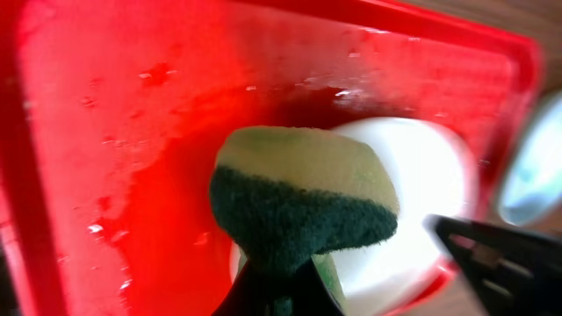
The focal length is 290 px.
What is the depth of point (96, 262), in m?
0.16
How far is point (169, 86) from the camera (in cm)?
14.4
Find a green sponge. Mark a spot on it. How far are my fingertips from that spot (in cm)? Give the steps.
Where the fingertips would meet: at (278, 259), depth: about 9.5 cm
Green sponge: at (305, 201), depth: about 7.0 cm
Ahead = object depth - fingertip depth = 7.0 - 9.5 = -2.5 cm
Right of the fingertips: about 0.7 cm
Down from the fingertips: about -2.3 cm
Total distance = sqrt(ahead^2 + right^2 + down^2) = sqrt((-2.5)^2 + 0.7^2 + (-2.3)^2) = 3.5 cm
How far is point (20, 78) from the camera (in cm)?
11.8
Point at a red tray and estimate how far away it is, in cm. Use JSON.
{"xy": [151, 74], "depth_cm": 13.9}
